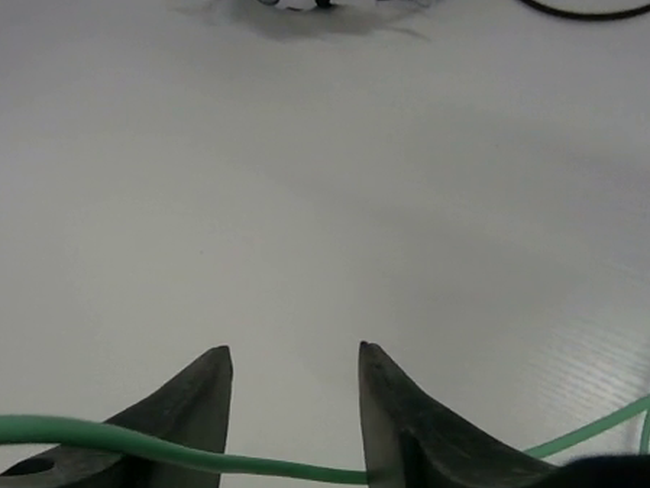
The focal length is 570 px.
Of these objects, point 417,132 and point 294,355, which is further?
point 417,132

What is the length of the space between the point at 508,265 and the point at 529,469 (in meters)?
0.240

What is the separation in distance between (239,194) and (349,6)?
0.522 ft

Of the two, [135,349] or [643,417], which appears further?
[135,349]

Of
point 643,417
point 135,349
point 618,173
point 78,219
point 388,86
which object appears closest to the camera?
point 643,417

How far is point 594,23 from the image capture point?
345mm

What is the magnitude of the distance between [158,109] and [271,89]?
91 mm

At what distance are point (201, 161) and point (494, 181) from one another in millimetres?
194

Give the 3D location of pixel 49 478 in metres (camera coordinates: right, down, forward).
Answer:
(-0.033, 0.028, 0.065)

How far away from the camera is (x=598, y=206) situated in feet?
0.970

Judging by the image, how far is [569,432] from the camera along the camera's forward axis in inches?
9.96

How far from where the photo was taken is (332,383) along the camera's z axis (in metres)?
0.297

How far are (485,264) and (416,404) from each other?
8.42 inches

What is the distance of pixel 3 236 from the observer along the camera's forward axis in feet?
1.394

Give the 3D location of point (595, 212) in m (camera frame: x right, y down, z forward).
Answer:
(0.138, -0.016, 0.295)

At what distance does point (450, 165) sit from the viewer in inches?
13.09

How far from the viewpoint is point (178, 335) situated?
1.116 ft

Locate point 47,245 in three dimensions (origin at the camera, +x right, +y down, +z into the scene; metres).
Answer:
(-0.200, 0.001, 0.407)

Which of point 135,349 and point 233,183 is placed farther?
point 233,183

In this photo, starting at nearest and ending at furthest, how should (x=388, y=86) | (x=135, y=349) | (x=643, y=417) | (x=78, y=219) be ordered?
(x=643, y=417), (x=135, y=349), (x=388, y=86), (x=78, y=219)

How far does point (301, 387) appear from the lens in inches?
11.88

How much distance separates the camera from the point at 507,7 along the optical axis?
0.370 meters

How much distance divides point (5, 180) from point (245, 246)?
0.235 metres
